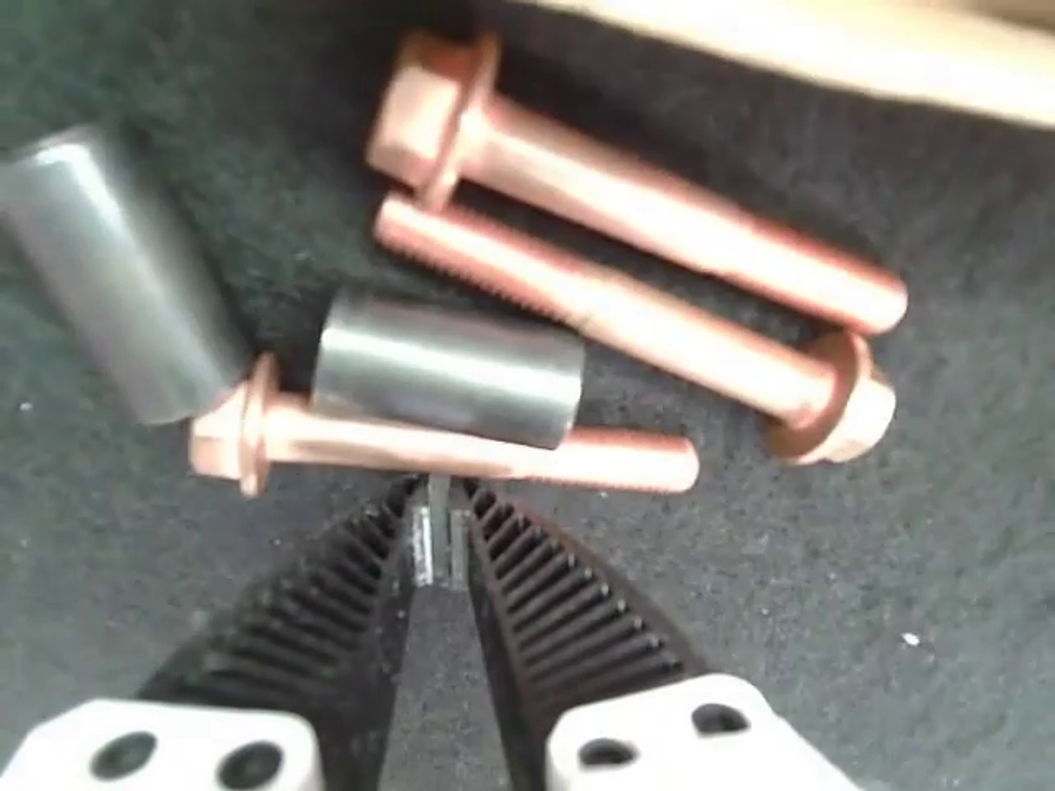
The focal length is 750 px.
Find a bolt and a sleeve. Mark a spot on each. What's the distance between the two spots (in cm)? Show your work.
Bolt: pixel (447, 450), depth ~ 12.0 cm
Sleeve: pixel (449, 371), depth ~ 11.0 cm
Difference in the image plane ~ 1.3 cm
Depth difference = 12.0 - 11.0 = 1.0 cm
Total distance = sqrt(difference in the image plane**2 + depth difference**2) = sqrt(1.3**2 + 1.0**2) = 1.6 cm
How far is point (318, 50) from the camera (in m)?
0.102
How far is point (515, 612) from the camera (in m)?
0.094
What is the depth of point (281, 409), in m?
0.116
